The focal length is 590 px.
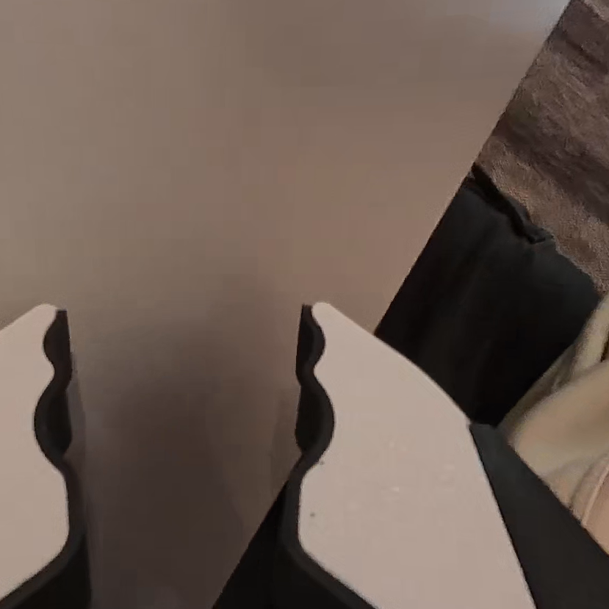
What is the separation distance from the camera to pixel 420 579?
70 millimetres

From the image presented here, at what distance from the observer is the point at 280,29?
0.209 m

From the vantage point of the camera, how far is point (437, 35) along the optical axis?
23.6cm

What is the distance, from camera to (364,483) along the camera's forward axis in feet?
0.270

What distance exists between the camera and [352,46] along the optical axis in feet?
0.718

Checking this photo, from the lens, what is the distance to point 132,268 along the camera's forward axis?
159 mm

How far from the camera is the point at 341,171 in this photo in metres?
0.199

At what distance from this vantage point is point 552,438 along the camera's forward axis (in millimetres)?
302
